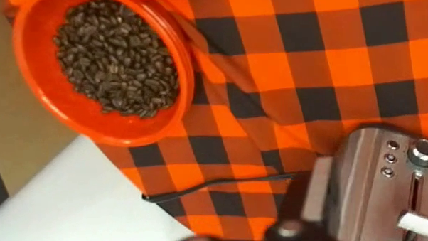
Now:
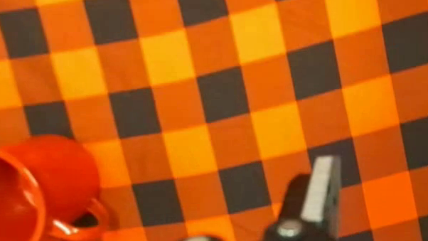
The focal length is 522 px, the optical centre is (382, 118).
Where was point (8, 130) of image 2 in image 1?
out of view
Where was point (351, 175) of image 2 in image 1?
out of view
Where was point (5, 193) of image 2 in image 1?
out of view
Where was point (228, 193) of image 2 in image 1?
out of view
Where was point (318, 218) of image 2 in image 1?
on the gripper
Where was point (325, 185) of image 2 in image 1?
on the gripper
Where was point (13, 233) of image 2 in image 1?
out of view
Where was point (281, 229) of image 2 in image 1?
on the gripper
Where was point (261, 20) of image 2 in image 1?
out of view
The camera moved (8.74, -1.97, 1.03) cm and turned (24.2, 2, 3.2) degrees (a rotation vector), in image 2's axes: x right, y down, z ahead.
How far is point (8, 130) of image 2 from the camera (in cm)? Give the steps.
Match in image 1: out of view, so can't triangulate
Estimated depth: about 46.1 cm
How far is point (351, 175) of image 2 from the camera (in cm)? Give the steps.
Match in image 1: out of view, so can't triangulate
Estimated depth: about 43.6 cm
